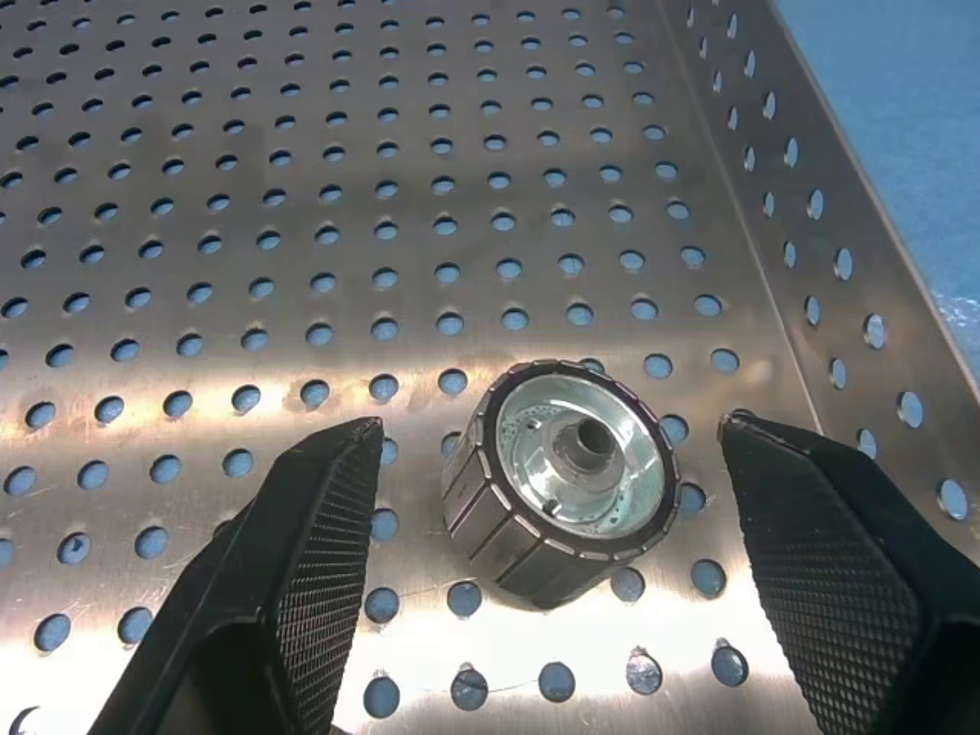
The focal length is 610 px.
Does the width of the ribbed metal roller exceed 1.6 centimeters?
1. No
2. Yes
2
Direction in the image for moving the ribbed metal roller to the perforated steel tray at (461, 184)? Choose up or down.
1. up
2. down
1
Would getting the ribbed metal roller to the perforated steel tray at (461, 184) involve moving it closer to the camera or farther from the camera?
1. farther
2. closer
1
